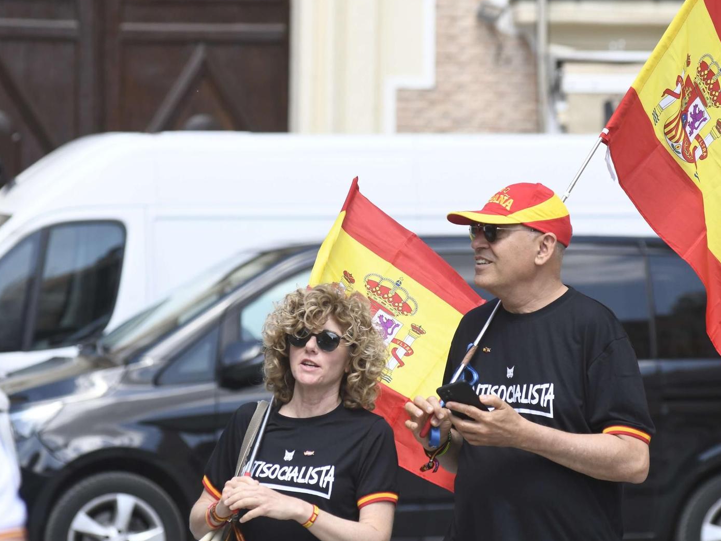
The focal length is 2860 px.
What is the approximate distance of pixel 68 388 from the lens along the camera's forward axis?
557 inches

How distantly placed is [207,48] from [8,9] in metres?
1.95

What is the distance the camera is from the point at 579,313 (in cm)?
694

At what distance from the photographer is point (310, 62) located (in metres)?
26.6

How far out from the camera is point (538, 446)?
6499mm

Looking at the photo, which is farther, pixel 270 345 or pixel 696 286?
pixel 696 286

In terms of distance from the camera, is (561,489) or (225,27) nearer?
(561,489)

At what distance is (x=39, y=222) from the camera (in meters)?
16.8

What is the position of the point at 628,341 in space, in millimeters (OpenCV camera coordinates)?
(648, 172, 6909)

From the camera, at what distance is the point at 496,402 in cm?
646

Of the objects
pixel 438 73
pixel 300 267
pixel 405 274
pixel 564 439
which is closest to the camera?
pixel 564 439

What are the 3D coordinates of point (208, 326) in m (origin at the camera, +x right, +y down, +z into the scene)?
(-0.76, 0.28, 14.24)

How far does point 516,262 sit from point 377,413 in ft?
4.04

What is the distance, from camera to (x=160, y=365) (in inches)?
558

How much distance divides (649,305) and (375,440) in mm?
8066

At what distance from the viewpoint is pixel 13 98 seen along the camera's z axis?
88.2 feet

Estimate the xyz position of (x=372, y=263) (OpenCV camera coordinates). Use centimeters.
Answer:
(4, -2, 842)

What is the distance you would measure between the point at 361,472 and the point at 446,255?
7.93 m

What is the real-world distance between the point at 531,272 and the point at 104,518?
24.1ft

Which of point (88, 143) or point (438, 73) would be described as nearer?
point (88, 143)

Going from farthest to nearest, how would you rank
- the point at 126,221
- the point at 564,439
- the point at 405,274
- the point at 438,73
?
the point at 438,73 > the point at 126,221 > the point at 405,274 > the point at 564,439

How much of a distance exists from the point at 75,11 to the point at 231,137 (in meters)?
10.1

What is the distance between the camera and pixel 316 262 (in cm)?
790
